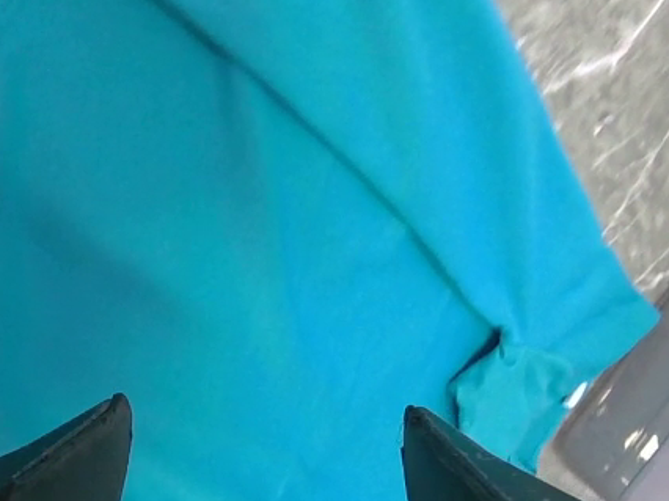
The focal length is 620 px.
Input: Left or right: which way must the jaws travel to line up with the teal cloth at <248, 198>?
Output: left
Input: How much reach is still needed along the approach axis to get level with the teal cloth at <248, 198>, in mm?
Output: 135
